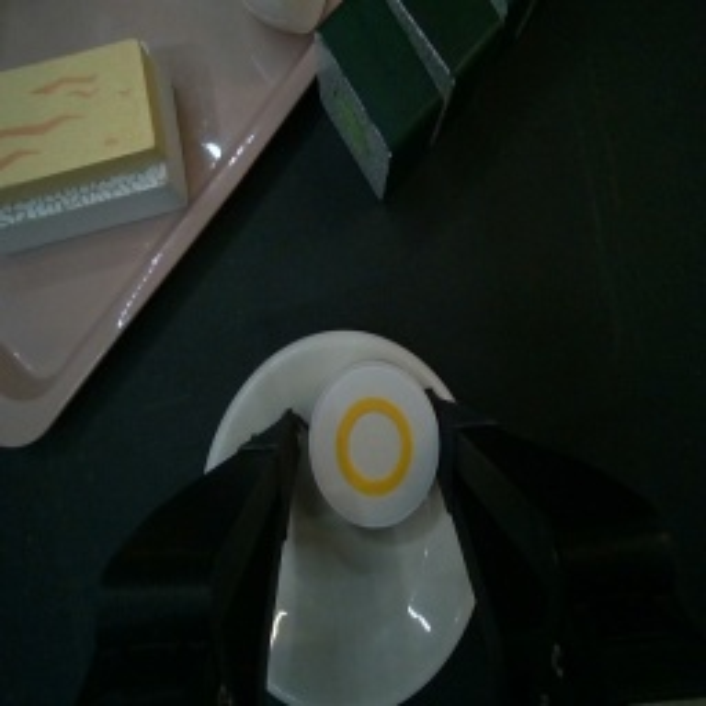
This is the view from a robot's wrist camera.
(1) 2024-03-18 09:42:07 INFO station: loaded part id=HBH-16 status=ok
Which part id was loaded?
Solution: The part id loaded was HBH-16.
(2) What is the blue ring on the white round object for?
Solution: The ring is yellow, not blue; its purpose isn't clear.
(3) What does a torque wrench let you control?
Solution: How tightly a bolt is turned
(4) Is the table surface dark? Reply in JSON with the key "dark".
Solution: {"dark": true}
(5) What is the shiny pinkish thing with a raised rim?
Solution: A tray
(6) Let me know the depth of the small plate seen at (318,621).
Solution: The camera is 13.4 centimeters from the small plate seen at (318,621).
(7) What's the depth to the spot at pixel (37,428)?
Solution: That's 13.9 centimeters.
(8) What distance is the yellow slab seen at (84,144) from the camera at?
Solution: Somewhere near 11.7 centimeters.
